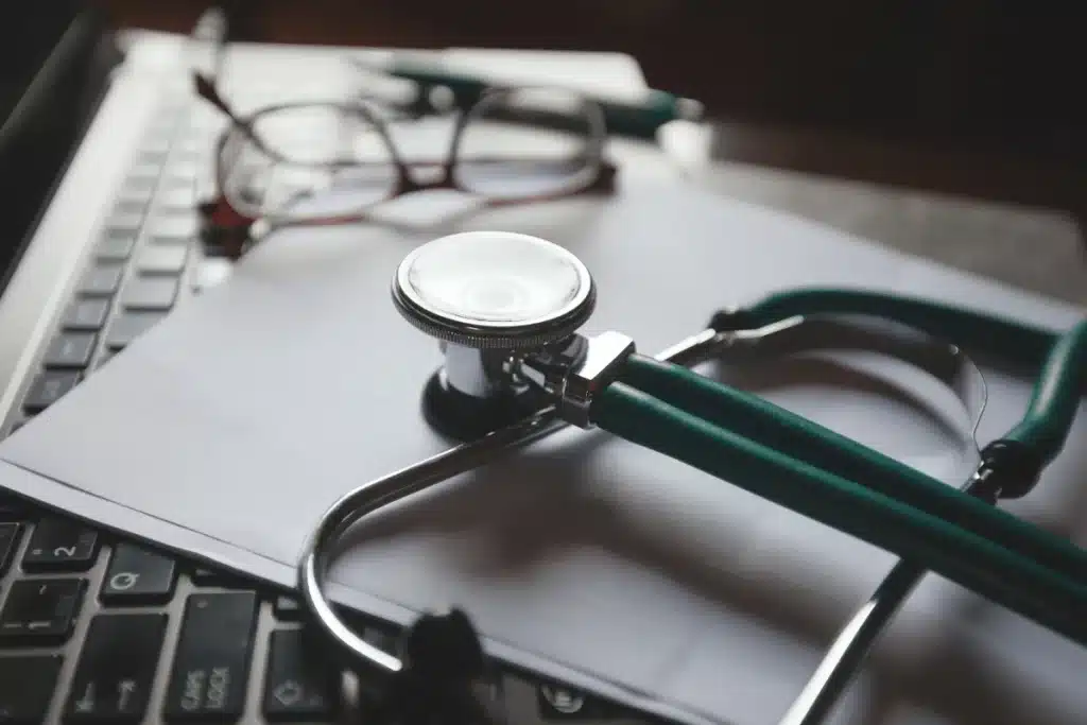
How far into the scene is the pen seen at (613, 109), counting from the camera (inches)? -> 19.3 inches, roughly.
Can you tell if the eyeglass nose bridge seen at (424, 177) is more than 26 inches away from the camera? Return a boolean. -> false
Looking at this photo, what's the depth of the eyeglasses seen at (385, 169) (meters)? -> Approximately 0.457 meters.
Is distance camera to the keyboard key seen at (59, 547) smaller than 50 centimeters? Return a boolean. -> true
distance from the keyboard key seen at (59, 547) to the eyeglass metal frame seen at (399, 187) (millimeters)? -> Close to 179 millimeters.
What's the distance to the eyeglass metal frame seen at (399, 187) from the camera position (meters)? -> About 0.445 meters from the camera.
